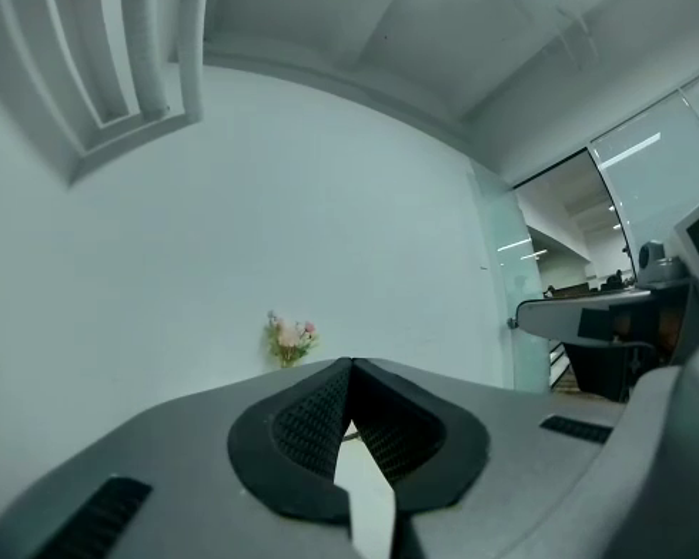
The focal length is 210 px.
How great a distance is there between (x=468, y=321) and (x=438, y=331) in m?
0.275

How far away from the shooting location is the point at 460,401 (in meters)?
0.072

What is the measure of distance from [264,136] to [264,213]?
0.423m

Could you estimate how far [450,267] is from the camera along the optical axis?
47.67 inches

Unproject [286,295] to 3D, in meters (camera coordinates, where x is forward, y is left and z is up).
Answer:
(0.796, 0.239, -0.064)

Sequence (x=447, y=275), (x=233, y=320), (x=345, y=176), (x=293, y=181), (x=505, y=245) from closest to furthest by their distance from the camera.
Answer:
1. (x=233, y=320)
2. (x=293, y=181)
3. (x=345, y=176)
4. (x=447, y=275)
5. (x=505, y=245)

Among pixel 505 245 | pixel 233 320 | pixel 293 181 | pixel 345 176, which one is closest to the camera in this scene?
pixel 233 320

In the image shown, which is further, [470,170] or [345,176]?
[470,170]

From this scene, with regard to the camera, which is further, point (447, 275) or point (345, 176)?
point (447, 275)

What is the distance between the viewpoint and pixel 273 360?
73.8 centimetres

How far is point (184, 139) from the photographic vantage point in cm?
68.6

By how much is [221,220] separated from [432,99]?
246.5cm

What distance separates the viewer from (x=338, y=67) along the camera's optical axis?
133.3 centimetres

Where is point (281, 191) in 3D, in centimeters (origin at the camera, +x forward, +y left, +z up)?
(85.2, 29.4, 37.4)

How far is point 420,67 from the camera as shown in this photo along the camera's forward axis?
1.428 m

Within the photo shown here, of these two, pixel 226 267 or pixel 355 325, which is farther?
pixel 355 325

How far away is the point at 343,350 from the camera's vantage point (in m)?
0.854

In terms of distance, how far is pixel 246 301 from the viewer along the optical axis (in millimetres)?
731

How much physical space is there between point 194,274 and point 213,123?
72.3 centimetres

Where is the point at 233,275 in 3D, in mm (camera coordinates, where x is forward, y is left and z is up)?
(724, 420, 6)

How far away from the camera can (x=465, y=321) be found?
1190 mm

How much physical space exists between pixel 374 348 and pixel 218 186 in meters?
0.940

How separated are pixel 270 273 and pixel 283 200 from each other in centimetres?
31.9
